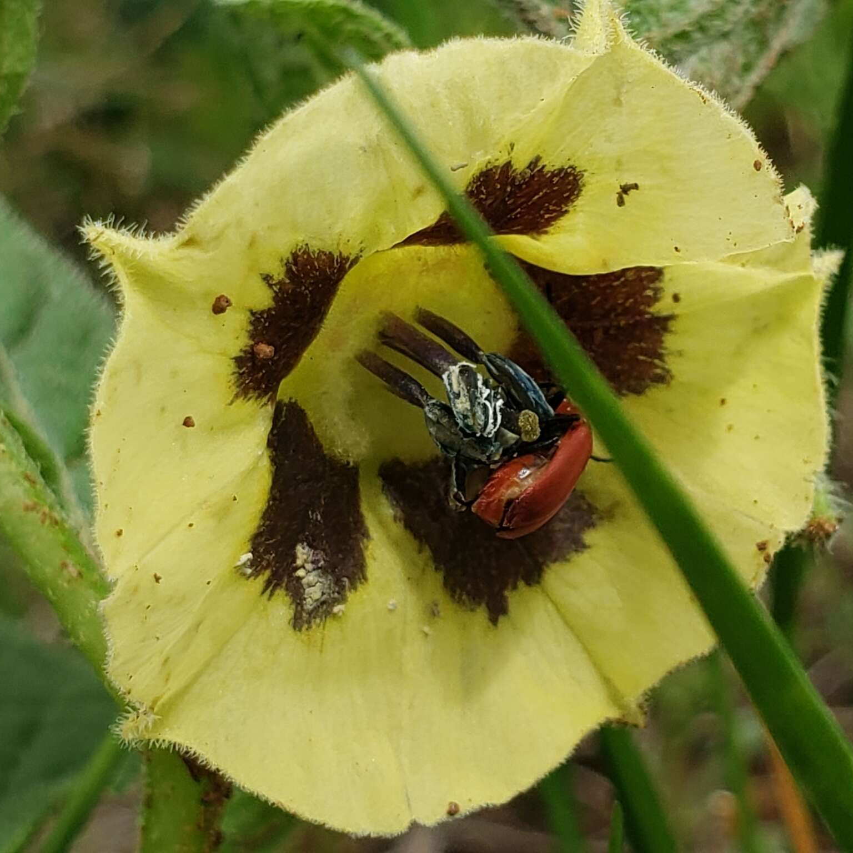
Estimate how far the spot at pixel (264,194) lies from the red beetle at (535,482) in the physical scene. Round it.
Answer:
around 1 cm
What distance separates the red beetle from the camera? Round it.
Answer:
around 5 cm
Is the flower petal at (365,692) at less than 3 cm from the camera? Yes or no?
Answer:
no
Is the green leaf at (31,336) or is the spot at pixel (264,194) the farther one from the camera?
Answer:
the green leaf at (31,336)
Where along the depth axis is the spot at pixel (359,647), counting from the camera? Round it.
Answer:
around 5 cm
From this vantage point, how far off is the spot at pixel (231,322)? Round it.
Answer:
around 5 cm
